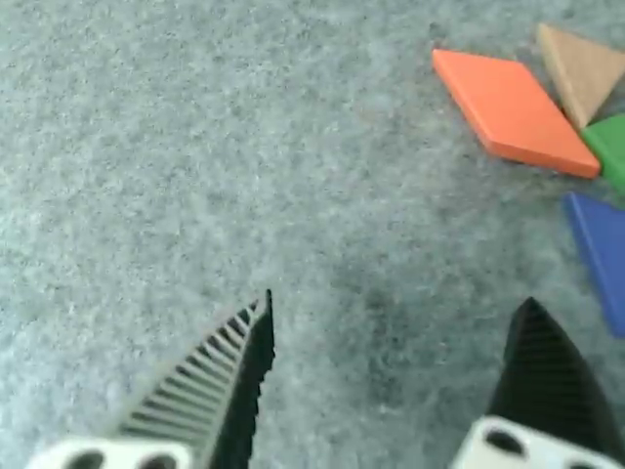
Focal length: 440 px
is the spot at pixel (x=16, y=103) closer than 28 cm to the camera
yes
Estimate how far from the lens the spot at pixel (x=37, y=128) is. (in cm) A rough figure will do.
21
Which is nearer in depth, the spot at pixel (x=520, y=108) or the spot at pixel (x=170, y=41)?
spot at pixel (x=520, y=108)
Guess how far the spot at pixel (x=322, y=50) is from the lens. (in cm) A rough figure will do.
20
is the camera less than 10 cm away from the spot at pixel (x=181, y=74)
no
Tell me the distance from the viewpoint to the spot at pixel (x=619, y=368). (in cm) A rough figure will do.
15
